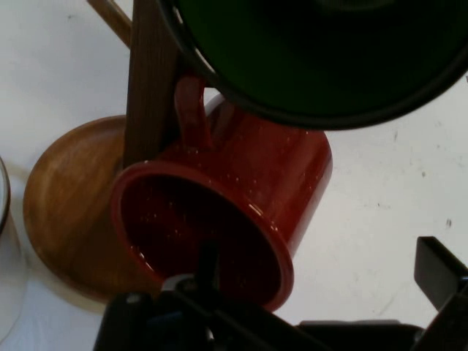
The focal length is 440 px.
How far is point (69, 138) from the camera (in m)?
0.331
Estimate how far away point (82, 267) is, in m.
0.275
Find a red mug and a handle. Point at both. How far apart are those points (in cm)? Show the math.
Red mug: at (241, 183), depth ≈ 19.0 cm
Handle: at (194, 124), depth ≈ 19.9 cm
Difference across the image ≈ 3.4 cm
Depth difference = 19.9 - 19.0 = 0.9 cm
Distance = sqrt(difference across the image^2 + depth difference^2) = sqrt(3.4^2 + 0.9^2) = 3.5 cm
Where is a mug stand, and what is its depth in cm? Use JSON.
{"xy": [67, 193], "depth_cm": 30.3}
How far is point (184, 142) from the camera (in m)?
0.206
